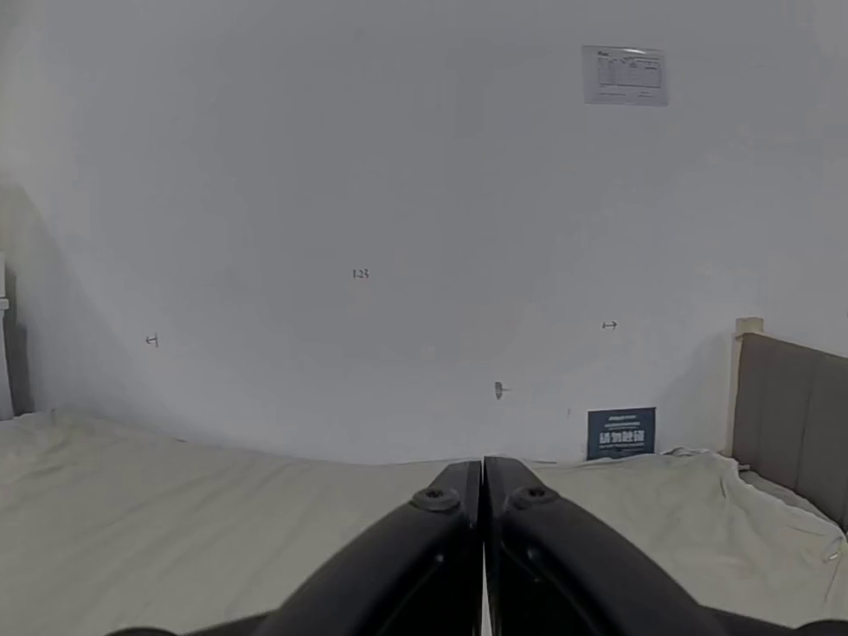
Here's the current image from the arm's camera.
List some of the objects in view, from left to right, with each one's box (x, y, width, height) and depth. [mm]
white paper notice: [582, 46, 86, 60]; 1195 mm
dark blue sign: [587, 408, 69, 51]; 1162 mm

